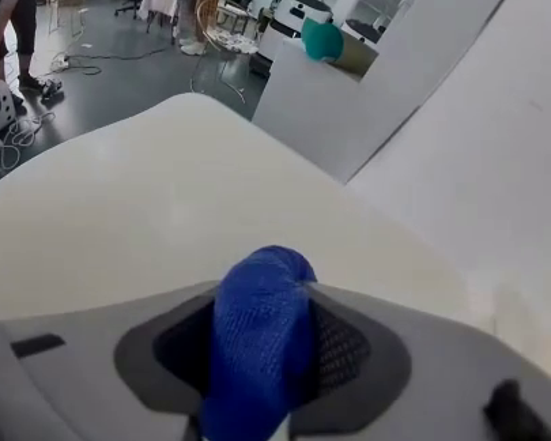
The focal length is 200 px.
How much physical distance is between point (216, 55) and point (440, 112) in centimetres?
246.9

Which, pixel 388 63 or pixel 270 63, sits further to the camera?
pixel 270 63

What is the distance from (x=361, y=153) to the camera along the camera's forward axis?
887 mm

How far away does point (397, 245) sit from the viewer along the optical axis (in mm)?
208

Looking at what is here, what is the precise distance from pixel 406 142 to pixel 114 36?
3.025 m

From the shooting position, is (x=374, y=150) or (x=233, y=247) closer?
(x=233, y=247)

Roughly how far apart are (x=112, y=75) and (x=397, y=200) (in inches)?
82.76

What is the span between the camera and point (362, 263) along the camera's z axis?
177mm

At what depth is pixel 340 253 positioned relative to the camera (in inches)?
6.76

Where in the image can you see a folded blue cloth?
(257, 345)

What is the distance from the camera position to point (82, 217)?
9.8cm

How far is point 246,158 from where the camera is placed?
0.180m

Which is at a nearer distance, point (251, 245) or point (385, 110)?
point (251, 245)

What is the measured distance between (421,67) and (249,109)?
1.365 m

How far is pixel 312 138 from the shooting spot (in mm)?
924

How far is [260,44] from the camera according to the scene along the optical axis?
5.882 feet

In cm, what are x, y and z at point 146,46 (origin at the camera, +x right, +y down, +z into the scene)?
(-139.5, -181.2, 146.9)

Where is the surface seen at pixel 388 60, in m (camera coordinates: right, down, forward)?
(0.432, -0.566, 0.565)
